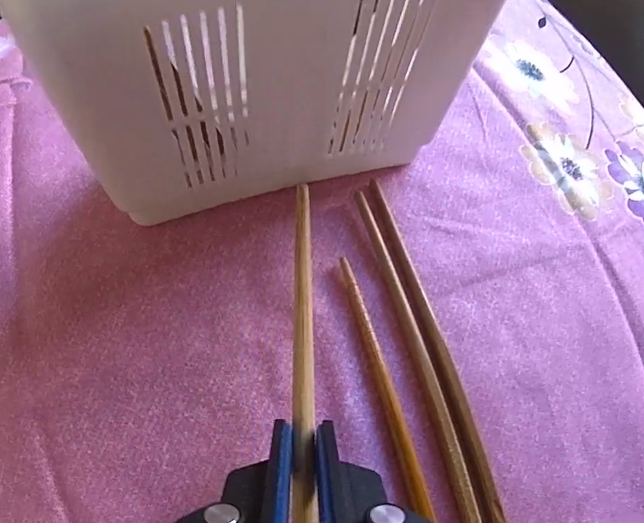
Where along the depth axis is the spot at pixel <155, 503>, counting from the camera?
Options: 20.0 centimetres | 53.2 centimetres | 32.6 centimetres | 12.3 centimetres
12.3 centimetres
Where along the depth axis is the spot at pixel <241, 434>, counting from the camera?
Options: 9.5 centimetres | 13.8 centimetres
13.8 centimetres
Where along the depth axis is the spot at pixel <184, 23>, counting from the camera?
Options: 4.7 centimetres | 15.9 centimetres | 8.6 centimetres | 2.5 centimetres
8.6 centimetres
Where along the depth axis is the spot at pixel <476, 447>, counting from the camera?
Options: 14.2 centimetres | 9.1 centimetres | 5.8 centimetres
14.2 centimetres
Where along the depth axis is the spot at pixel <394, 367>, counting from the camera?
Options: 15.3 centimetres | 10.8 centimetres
15.3 centimetres
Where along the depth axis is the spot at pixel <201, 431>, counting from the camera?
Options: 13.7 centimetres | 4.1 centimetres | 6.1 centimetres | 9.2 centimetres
13.7 centimetres
